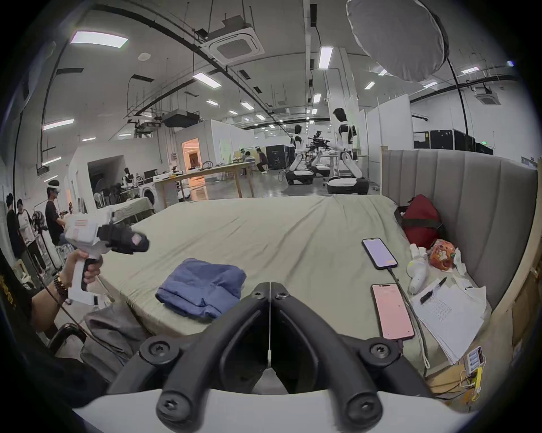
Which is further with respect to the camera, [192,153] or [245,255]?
[192,153]

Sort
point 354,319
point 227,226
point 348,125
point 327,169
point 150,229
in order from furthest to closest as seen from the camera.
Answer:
point 327,169 > point 348,125 > point 150,229 > point 227,226 > point 354,319

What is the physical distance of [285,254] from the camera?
52.1cm

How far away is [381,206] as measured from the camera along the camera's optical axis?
2.623ft

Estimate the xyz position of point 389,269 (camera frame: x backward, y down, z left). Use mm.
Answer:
(-364, 154, -340)

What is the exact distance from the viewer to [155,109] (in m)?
5.081

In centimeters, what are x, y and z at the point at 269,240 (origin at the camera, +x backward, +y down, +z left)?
(-62.9, 9.3, 0.8)

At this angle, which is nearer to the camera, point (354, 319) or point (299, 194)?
point (354, 319)

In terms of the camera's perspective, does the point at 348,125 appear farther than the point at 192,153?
No

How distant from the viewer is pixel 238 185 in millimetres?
2230

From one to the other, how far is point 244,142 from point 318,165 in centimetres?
542.8

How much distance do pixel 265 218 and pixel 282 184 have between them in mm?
3771

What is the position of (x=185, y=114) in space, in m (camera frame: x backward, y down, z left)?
(-5.343, -4.402, 3.695)

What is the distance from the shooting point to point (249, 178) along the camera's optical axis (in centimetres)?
278.3

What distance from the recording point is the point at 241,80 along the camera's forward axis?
588.0 centimetres

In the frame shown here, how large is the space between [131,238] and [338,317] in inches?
18.79

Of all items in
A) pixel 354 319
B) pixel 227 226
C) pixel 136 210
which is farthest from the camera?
pixel 136 210

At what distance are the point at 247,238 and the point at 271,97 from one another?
31.794ft

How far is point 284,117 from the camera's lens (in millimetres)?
7853

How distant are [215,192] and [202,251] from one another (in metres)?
4.543

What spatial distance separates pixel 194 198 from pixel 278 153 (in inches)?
208.36

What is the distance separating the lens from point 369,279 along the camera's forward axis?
35.7cm

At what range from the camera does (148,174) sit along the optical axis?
19.100 ft
